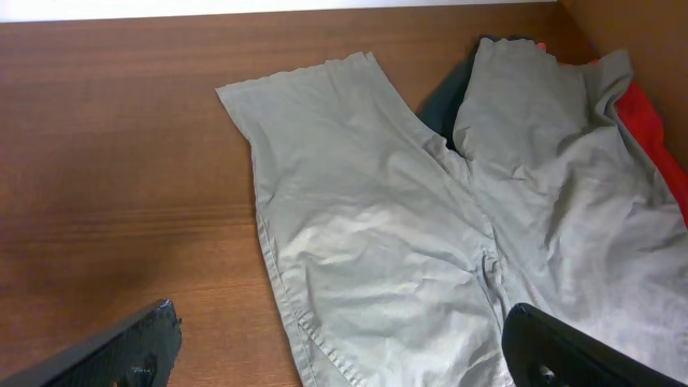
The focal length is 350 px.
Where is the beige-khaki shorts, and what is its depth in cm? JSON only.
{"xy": [431, 225], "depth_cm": 39.5}
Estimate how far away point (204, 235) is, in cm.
40.8
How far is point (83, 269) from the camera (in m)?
0.384
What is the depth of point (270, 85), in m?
0.532
